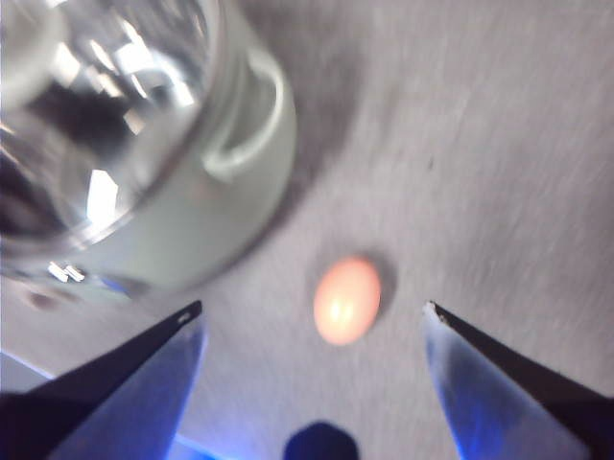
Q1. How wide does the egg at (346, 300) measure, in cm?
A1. about 4.6 cm

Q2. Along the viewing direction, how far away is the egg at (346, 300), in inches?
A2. about 11.1 in

